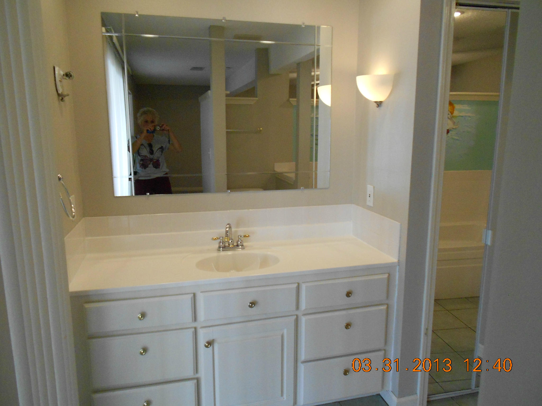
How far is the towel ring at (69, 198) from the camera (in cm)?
160.4
